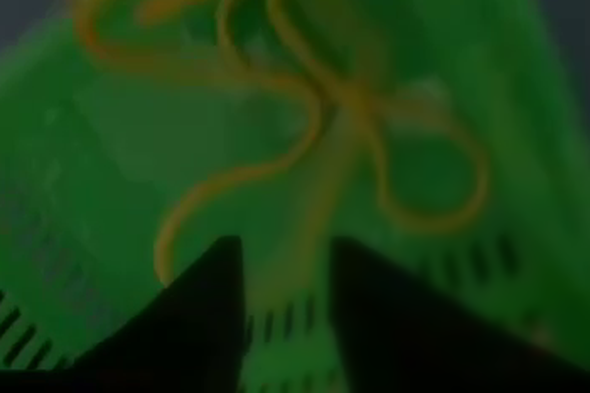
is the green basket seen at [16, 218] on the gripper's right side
no
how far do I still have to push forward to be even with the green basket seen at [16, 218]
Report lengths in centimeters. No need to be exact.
5 cm
